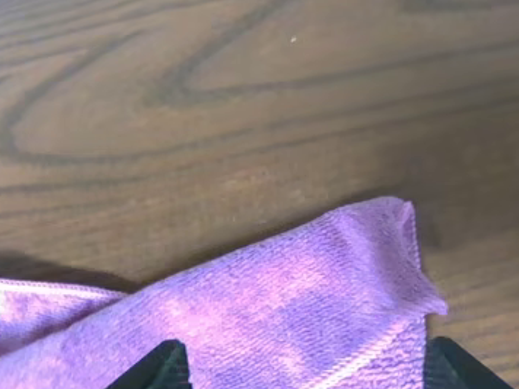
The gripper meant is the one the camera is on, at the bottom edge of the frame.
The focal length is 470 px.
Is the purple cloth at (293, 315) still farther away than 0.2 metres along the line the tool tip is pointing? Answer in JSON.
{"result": false}
